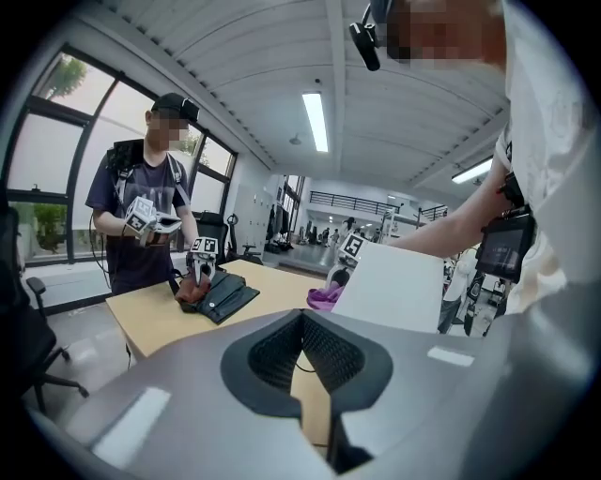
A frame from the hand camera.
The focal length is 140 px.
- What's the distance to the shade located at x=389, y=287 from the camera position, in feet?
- 0.6 ft
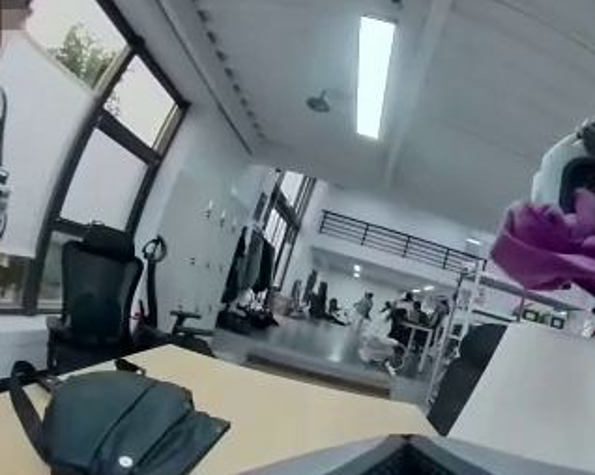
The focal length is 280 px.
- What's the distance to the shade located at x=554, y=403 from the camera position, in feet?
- 0.4 ft
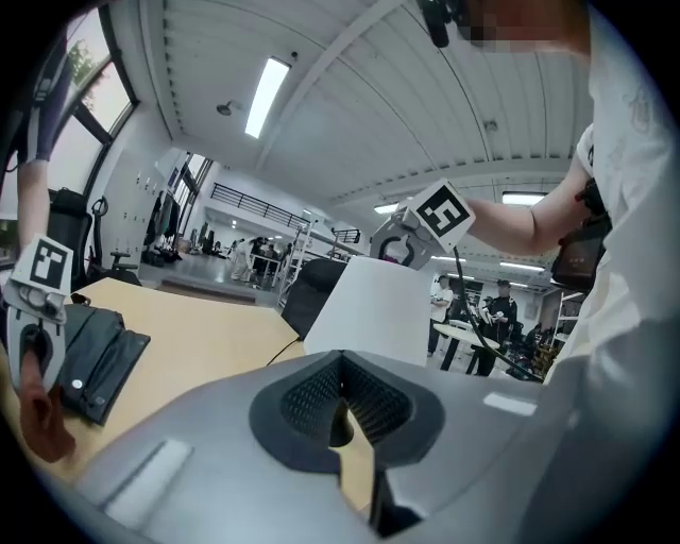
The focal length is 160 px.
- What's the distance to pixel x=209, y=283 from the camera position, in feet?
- 8.2 ft
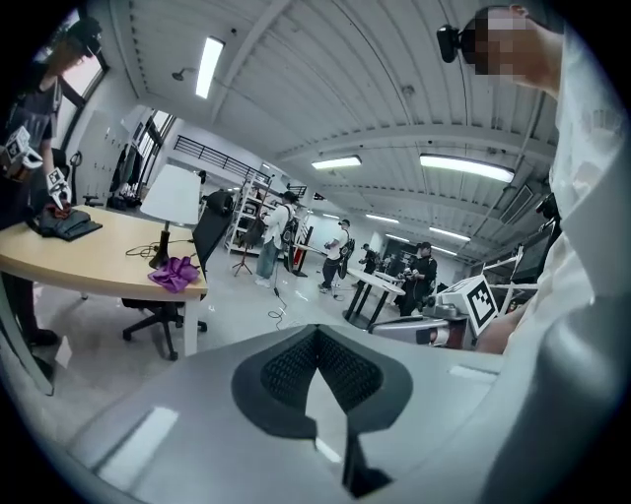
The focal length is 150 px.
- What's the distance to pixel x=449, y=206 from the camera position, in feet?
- 8.3 ft
